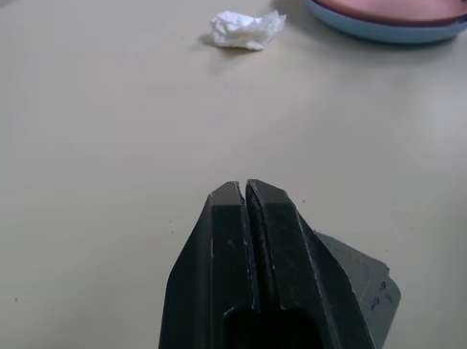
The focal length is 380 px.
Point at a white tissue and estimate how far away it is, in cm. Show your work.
Position in the image: (233, 30)
Edge pixels: (212, 29), (280, 31)
Size in the image = √((280 − 212)² + (31 − 29)²) = 68 px
Physical size ≈ 6.6 cm
Depth = focal length × physical size / size in the image = 380 × 6.6 / 68 = 36.9 cm
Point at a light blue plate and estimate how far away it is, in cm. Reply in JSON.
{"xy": [365, 30], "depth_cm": 36.8}
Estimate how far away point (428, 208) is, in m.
0.22
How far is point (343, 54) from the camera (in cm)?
35.7
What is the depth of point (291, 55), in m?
0.36
